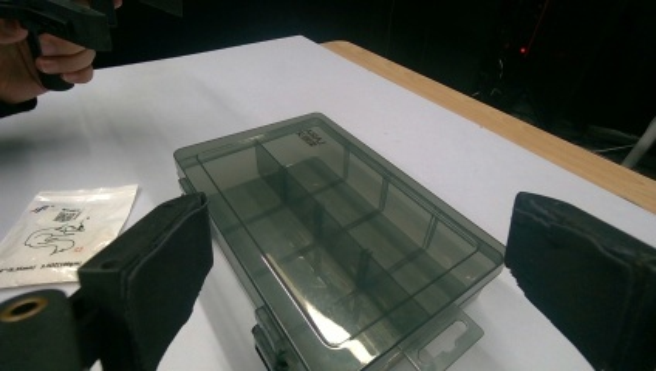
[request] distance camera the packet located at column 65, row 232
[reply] 0.244 m
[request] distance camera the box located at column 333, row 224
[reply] 0.220 m
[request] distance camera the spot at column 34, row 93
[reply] 0.299 m
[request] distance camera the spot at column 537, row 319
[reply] 0.212 m
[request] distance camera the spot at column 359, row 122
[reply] 0.393 m
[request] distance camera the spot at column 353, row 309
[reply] 0.208 m
